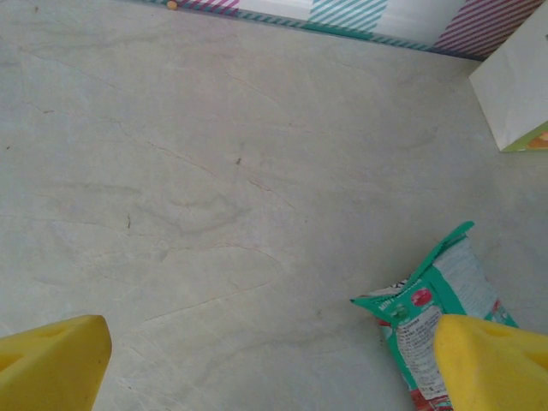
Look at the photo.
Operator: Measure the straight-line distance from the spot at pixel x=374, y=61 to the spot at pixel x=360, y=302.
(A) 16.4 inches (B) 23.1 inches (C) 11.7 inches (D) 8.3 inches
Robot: C
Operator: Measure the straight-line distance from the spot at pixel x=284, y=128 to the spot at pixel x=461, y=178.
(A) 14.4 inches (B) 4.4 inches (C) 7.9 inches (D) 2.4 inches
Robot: C
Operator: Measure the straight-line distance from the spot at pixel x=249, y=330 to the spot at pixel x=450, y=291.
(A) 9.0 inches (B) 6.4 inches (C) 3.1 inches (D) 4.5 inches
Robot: B
